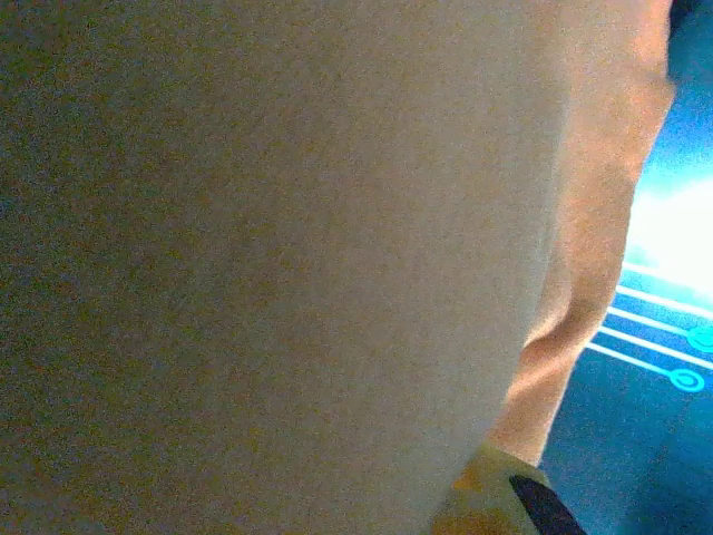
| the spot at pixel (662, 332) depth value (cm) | 26.4 |
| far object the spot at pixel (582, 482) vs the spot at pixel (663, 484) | spot at pixel (582, 482) |
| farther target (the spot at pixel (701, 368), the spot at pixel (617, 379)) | spot at pixel (617, 379) |
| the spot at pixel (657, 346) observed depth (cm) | 27.1 |
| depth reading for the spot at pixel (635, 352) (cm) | 28.3 |
